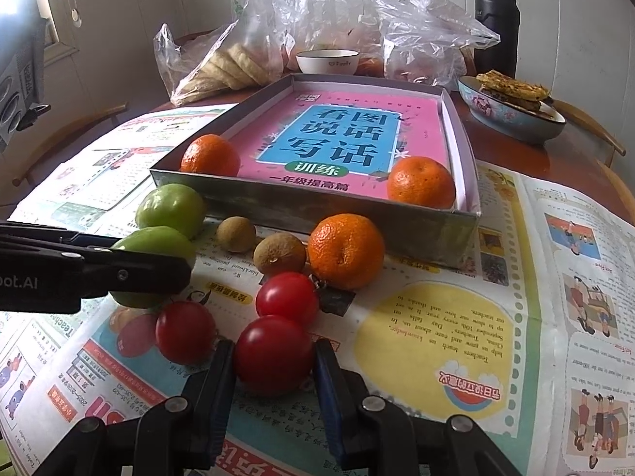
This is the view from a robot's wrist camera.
Input: Looking at the red tomato located at (x=272, y=355), how wide is it?
Output: 1.2 inches.
Input: Tell me the distance from the viewpoint to the green apple located at (x=176, y=206).
Output: 6.8 inches.
